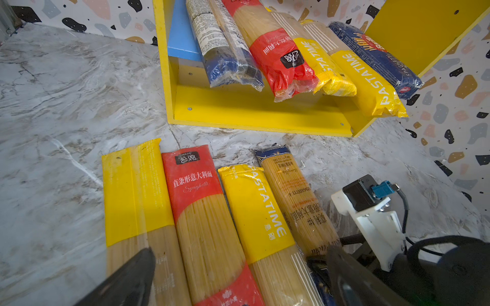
Cutting the photo along a vertical line between the plain yellow pack seen at (135,198) and the PASTATIME floor pack seen at (254,212), which half, right or left, would the PASTATIME floor pack seen at (254,212) end up in?
Answer:
right
If the gripper moves left in the camera's view, relative to the plain yellow pack seen at (135,198) is it heading away from it or toward it?
Answer:
toward it
